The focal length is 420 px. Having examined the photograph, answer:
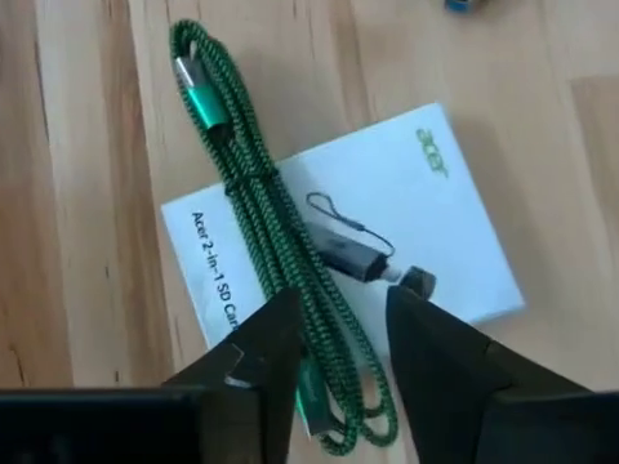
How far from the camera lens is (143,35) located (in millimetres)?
186

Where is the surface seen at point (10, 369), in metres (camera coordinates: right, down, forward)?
(-0.126, 0.058, 0.176)

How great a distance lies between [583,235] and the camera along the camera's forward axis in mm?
161

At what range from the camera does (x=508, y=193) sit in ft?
0.542

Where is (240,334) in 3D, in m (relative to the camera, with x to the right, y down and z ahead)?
(-0.013, 0.019, 0.076)

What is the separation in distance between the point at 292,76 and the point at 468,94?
0.242 feet

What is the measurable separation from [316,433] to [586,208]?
0.437 feet

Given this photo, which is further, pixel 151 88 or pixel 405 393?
pixel 151 88

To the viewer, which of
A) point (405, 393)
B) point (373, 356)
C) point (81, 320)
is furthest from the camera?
point (81, 320)

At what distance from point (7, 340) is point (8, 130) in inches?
3.63

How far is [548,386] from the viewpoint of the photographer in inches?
2.33

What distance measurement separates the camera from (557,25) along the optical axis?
6.70 inches

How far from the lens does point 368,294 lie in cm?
15.4

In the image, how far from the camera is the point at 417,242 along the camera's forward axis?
0.154m

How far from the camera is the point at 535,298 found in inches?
6.31

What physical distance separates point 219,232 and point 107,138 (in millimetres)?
70

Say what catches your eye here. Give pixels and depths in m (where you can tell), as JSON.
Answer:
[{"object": "green braided cable", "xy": [272, 232]}, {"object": "white printed card", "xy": [415, 193], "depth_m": 0.156}]

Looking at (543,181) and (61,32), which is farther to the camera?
(61,32)
